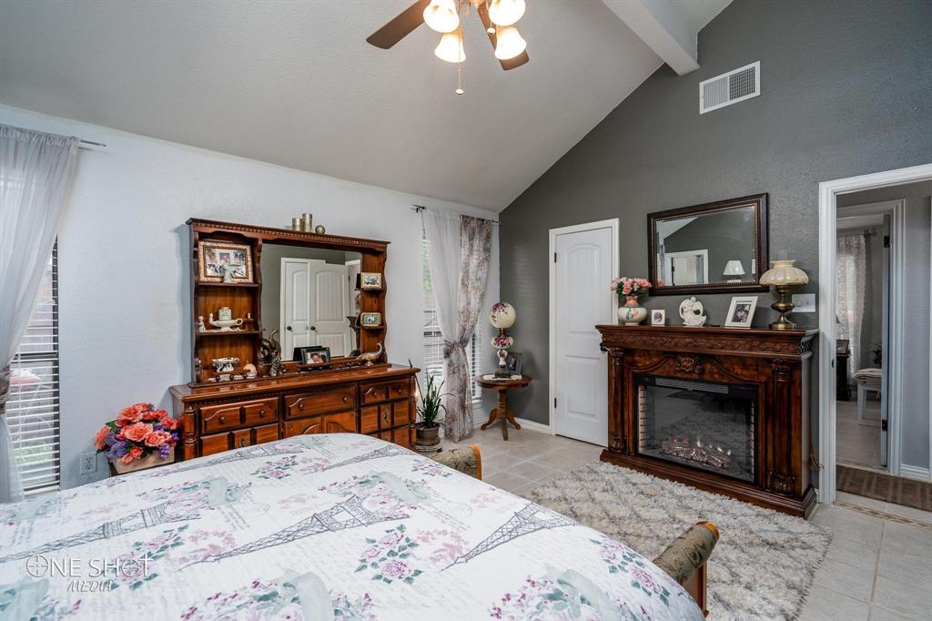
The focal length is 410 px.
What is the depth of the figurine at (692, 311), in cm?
313.9
